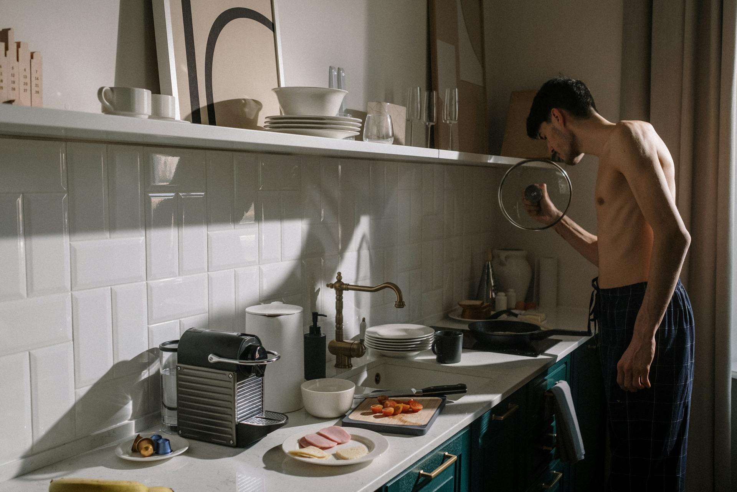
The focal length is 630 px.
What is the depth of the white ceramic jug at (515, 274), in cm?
312.9
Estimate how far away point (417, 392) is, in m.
1.786
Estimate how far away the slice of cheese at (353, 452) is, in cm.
135.1
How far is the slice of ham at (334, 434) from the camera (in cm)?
144.4
